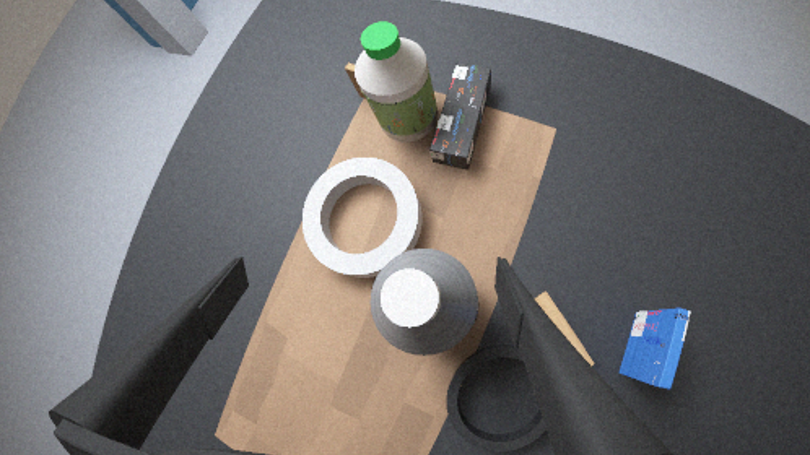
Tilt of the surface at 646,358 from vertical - 0°
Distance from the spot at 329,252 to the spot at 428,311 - 183 mm
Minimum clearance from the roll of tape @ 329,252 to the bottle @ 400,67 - 32 mm
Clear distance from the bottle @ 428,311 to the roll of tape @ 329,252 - 21 mm
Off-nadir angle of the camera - 17°
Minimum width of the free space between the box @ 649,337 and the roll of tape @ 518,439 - 64 mm
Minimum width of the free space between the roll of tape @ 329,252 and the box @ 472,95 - 32 mm
